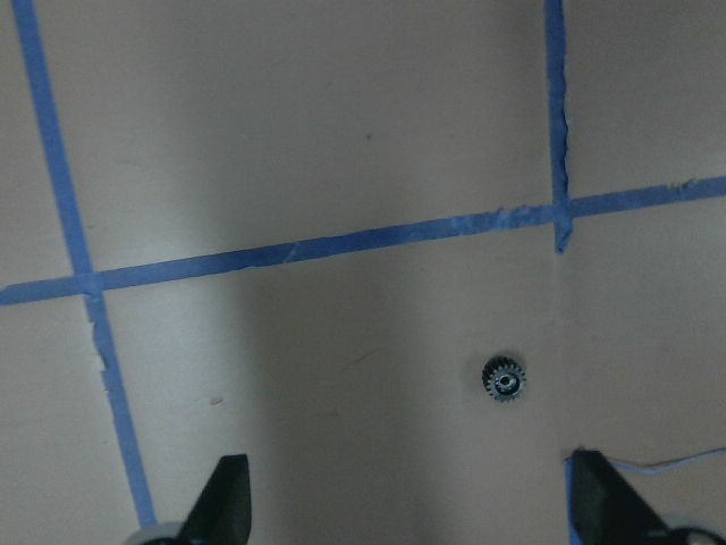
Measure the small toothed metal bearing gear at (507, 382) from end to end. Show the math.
Real size: about 2.5 cm
Endpoints: (487, 362), (520, 395)
Apparent size = sqrt((520 - 487)^2 + (395 - 362)^2) = 47 px
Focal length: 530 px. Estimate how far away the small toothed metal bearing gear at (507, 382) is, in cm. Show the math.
Distance from the camera = focal length * real size / apparent size = 530 * 2.5 / 47 = 28.2 cm
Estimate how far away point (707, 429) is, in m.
0.299
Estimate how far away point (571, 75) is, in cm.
25.5
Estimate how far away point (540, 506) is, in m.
0.305
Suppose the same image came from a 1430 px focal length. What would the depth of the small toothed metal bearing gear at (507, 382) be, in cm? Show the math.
Distance from the camera = focal length * real size / apparent size = 1430 * 2.5 / 47 = 76.1 cm
